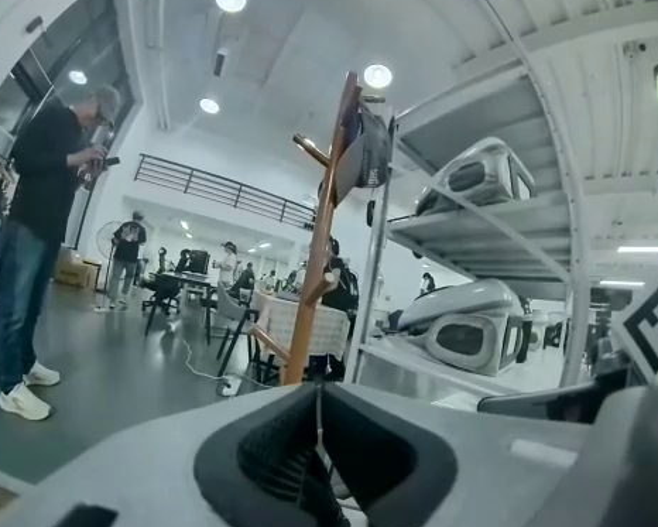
Question: Range to the spot at 161,137? Answer in feet. Answer in a sentence.
Answer: The spot at 161,137 sits 14.6 feet from the camera.

Question: Straight-line distance, the spot at 161,137 to the spot at 156,141? Answer in feet. Answer in a sentence.
Answer: The 3D distance between the spot at 161,137 and the spot at 156,141 comes to 0.6 feet.

Question: In the actual world, the spot at 247,140 is how far from the spot at 261,228? Answer in feet. Answer in a sentence.
Answer: A string stretched from the spot at 247,140 to the spot at 261,228 would measure 8.9 feet.

Question: Tell me the distance from the camera to the spot at 156,141. Answer in feet. Answer in a sentence.
Answer: The z-distance from the camera to the spot at 156,141 is 14.4 feet.

Question: Find the distance between the spot at 439,358 and the camera. Answer in feet. Answer in a sentence.
Answer: Along the camera's viewing axis, the spot at 439,358 is 1.6 feet out.

